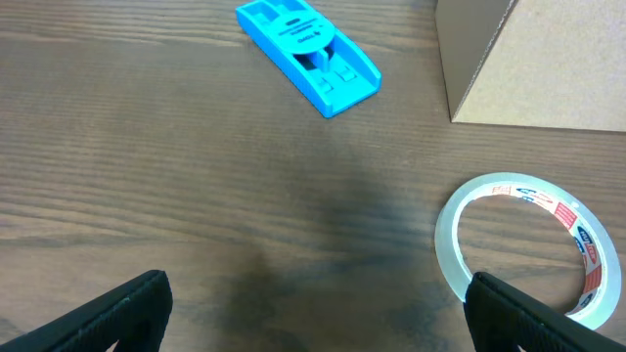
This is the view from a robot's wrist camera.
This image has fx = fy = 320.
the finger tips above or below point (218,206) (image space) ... below
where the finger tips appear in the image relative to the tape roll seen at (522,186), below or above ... below
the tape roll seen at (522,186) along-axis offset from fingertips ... 0.10 metres
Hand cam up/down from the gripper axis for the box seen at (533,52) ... up
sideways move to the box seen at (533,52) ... right: 0.12 metres
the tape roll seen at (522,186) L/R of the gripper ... right
